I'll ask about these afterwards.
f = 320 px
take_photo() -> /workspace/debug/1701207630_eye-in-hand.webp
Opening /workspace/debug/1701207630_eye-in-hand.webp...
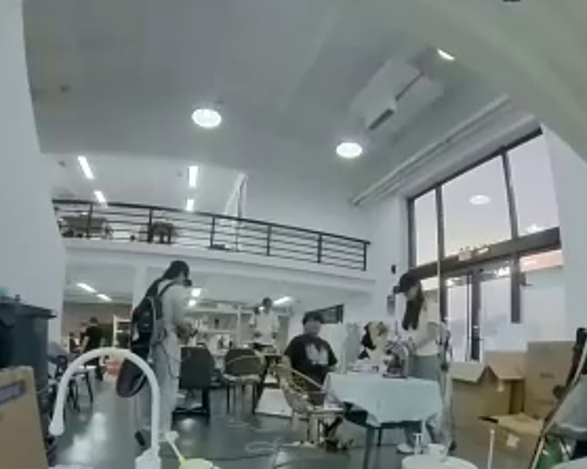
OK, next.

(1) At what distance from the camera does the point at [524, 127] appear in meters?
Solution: 4.71 m
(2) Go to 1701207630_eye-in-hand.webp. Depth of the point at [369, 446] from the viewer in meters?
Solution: 1.75 m
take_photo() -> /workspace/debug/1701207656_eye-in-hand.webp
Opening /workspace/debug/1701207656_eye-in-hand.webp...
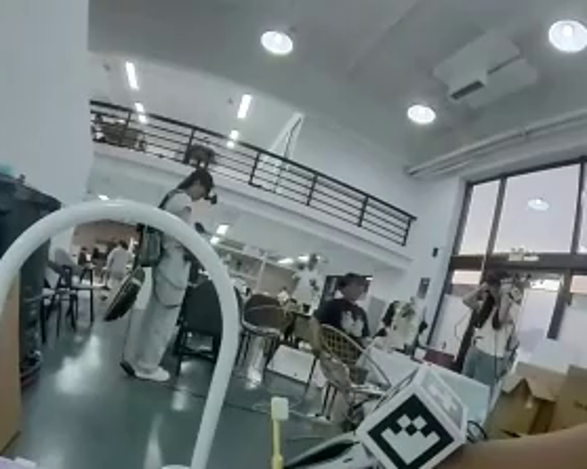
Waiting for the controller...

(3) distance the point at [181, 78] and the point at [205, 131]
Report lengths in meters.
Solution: 1.38 m
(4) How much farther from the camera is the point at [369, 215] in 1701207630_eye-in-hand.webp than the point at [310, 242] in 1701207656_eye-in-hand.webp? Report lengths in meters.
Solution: 1.40 m
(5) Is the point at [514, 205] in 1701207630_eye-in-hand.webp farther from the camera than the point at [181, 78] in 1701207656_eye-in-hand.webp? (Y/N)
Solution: N
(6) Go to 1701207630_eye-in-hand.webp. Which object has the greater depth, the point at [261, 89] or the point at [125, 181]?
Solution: The point at [125, 181]
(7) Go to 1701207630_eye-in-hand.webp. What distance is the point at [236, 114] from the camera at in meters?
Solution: 6.73 m
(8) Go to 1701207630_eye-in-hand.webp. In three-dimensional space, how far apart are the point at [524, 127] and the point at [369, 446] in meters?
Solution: 5.43 m
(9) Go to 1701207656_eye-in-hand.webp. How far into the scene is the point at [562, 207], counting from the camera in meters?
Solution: 4.59 m
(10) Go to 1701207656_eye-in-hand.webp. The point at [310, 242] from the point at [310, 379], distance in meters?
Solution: 3.97 m
